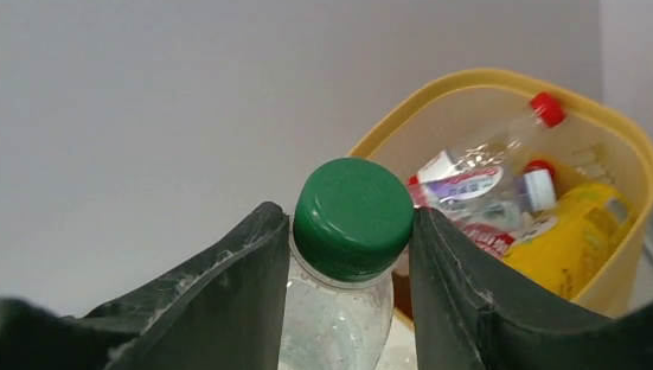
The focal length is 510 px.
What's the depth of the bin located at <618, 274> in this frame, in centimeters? approximately 37 centimeters
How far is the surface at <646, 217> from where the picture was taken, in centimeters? approximately 36 centimeters
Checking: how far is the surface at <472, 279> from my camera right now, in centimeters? approximately 9 centimeters
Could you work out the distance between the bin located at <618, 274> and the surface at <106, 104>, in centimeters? approximately 52 centimeters
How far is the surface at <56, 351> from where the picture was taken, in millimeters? approximately 42 millimeters
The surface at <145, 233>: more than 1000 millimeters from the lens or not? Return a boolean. false
